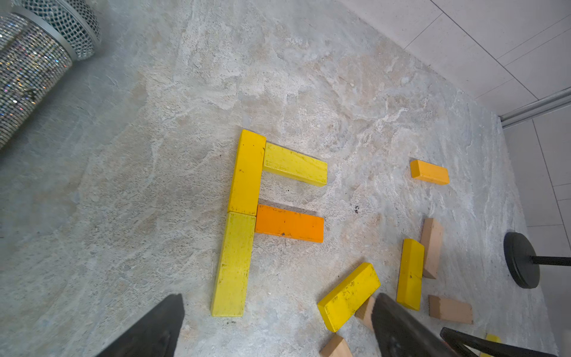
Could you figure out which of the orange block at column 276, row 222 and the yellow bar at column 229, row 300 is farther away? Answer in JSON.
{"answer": "orange block"}
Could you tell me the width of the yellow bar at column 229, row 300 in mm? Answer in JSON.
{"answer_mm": 28}
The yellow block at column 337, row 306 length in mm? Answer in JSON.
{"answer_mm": 87}
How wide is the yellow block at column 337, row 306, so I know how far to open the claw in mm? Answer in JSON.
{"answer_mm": 33}
